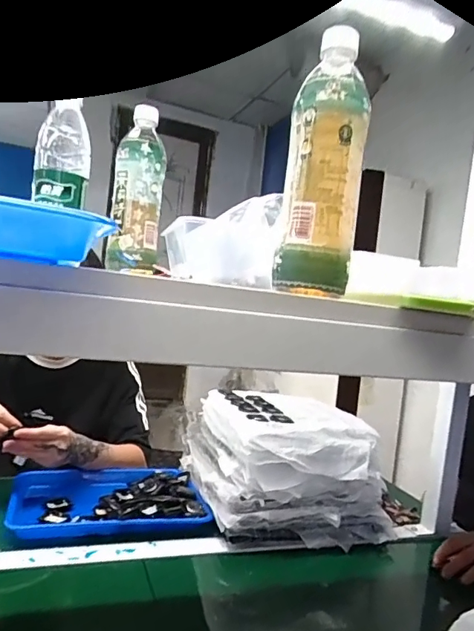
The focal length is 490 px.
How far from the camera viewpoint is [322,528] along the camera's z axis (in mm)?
793

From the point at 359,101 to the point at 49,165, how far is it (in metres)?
0.380

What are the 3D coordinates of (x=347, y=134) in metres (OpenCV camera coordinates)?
(0.087, -0.143, 0.386)

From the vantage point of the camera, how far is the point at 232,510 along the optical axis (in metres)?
0.778

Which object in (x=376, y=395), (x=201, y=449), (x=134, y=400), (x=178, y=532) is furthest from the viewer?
(x=376, y=395)

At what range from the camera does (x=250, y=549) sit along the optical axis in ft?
2.513

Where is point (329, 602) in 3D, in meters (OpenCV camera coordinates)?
(0.161, 0.500, 0.852)

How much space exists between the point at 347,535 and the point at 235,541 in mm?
185

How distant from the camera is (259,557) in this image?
0.770 metres

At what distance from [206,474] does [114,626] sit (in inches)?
11.62

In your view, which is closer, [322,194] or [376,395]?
[322,194]

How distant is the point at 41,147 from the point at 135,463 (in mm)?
662

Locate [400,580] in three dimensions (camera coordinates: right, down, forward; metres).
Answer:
(0.298, 0.484, 0.894)

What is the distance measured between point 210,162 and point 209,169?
0.037m

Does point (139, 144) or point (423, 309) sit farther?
point (139, 144)

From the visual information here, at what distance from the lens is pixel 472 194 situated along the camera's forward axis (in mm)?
892

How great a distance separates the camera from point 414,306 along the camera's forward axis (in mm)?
386

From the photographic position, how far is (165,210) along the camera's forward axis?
268.8 centimetres

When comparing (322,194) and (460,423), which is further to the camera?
(460,423)

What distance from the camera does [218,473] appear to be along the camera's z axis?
0.841 meters

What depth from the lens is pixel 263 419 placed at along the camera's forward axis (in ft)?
2.767

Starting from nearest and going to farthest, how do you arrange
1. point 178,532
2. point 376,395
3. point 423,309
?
1. point 423,309
2. point 178,532
3. point 376,395

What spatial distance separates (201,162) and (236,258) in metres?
2.359
